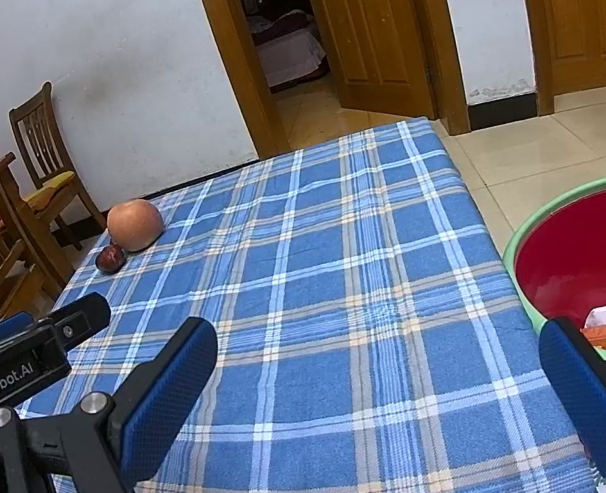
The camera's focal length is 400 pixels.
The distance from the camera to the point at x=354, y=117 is 2.25 metres.
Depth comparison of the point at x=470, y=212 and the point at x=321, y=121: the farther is the point at x=321, y=121.
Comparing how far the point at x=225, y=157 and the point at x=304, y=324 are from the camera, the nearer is the point at x=304, y=324.
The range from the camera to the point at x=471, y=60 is 1.43 metres.
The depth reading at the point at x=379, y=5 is 1.66 metres.
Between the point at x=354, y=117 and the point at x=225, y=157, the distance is 0.87 metres.
